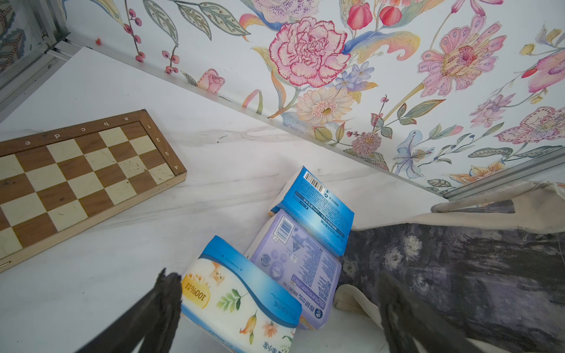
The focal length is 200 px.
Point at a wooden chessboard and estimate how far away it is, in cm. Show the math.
Location: (77, 173)
Edge pixels: (48, 131), (95, 224)
Size in the image = sqrt((95 - 48)^2 + (224 - 131)^2) = 104 px
True size: about 12.2 cm
Depth = focal length * true size / size in the image = 200 * 12.2 / 104 = 23.5 cm
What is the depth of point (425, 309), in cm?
7.0
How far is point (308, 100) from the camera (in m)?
0.480
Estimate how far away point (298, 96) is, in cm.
47.2
